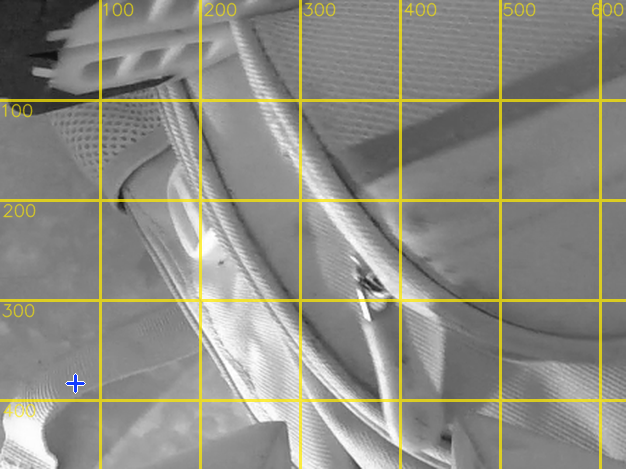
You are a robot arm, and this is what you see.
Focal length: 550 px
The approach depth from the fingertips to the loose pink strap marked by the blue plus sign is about 9.3 centimetres.
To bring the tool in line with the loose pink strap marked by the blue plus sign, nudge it left.
